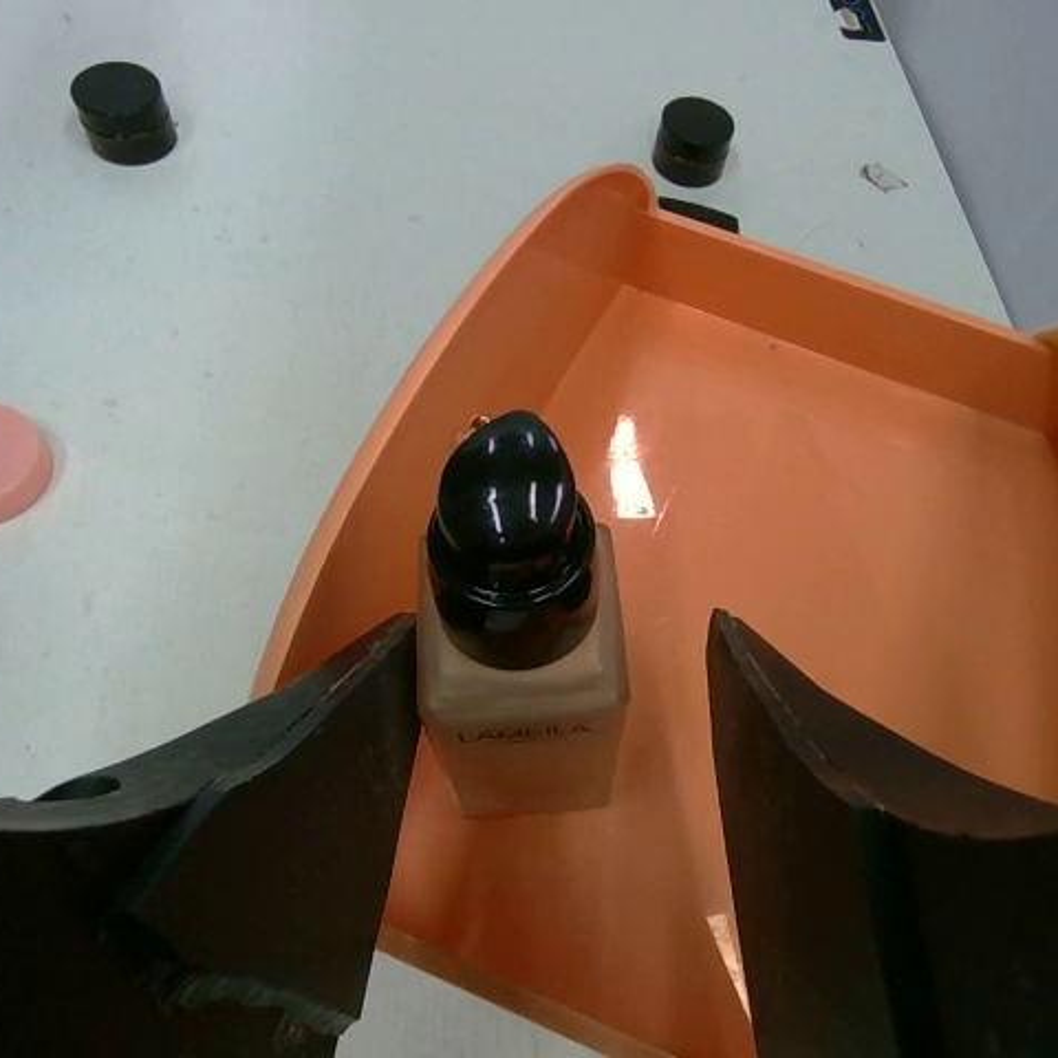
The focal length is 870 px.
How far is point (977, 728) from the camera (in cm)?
19.3
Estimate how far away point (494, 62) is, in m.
0.568
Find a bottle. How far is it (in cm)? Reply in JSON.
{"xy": [521, 649], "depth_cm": 12.1}
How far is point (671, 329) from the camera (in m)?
0.251
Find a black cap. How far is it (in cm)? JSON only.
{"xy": [120, 100], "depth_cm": 45.7}
